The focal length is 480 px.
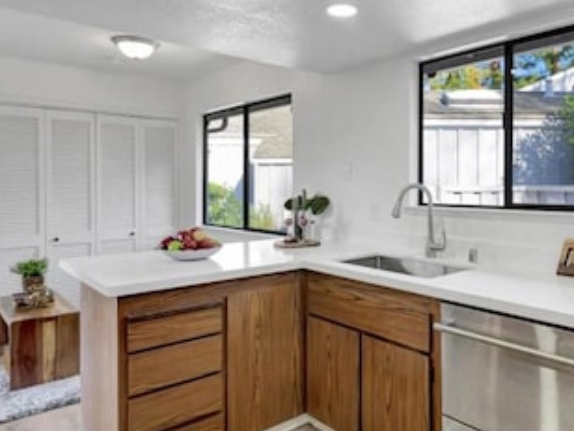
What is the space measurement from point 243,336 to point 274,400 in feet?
1.38

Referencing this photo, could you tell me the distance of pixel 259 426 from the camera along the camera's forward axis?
2.59m

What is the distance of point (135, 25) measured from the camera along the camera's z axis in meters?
2.61

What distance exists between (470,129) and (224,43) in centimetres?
153

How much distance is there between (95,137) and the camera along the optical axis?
17.1 ft

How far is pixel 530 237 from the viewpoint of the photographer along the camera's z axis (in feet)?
7.38

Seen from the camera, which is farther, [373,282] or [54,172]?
[54,172]

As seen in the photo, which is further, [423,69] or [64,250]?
[64,250]

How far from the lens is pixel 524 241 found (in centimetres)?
227

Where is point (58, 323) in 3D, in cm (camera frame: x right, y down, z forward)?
(-148, 71, 367)

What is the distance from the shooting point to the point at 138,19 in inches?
98.9

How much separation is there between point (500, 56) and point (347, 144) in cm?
126

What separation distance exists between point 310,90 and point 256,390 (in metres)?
2.24

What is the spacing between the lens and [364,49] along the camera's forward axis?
111 inches

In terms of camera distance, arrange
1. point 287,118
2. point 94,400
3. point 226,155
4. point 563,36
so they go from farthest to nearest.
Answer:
point 226,155
point 287,118
point 94,400
point 563,36

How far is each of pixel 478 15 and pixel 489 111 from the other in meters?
0.62

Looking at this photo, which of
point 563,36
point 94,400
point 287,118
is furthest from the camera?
point 287,118

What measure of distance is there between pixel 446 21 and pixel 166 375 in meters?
2.10

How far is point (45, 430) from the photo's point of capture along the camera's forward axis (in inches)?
118

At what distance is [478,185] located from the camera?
2642 mm

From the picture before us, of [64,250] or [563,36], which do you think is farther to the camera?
[64,250]

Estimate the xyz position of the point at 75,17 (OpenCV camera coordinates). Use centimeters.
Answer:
(-100, -98, 254)

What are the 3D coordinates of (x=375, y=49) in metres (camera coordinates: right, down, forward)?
(0.55, -1.00, 2.79)
